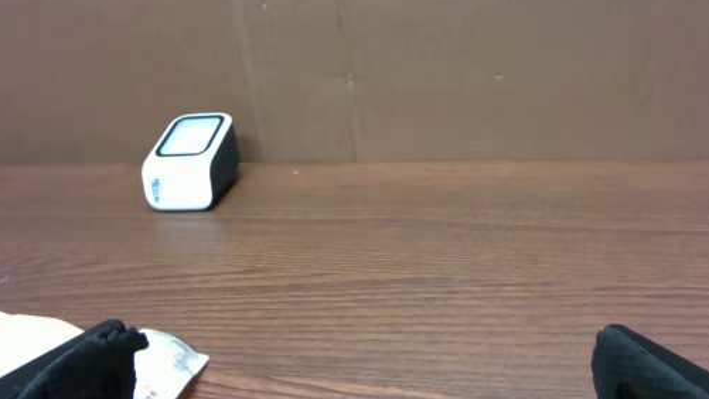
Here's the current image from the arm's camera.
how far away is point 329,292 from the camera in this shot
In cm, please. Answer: I'd estimate 40.7 centimetres.
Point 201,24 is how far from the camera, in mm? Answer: That's 625 millimetres.
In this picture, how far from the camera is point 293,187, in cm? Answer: The camera is 61.0 centimetres from point 293,187.
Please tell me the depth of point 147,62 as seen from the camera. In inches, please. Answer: The depth is 26.6 inches.
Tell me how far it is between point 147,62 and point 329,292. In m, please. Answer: I get 0.480 metres.
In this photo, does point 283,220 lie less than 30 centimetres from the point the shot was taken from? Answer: no
